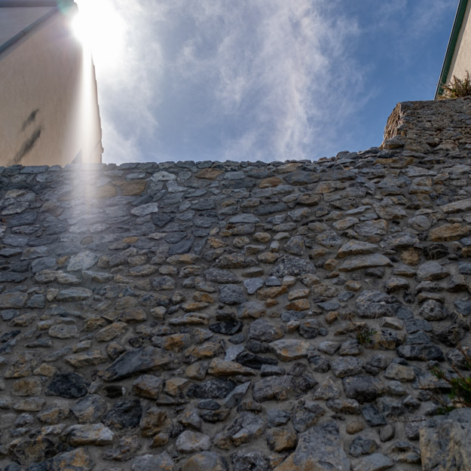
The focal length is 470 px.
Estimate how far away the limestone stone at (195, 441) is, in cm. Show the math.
Edges: (175, 443), (210, 438)
Actual size ≈ 17.6 cm
Size in the image = sqrt((210 - 175)^2 + (443 - 438)^2) = 35 px
Distance from the camera = focal length * actual size / size in the image = 470 * 17.6 / 35 = 236.3 cm
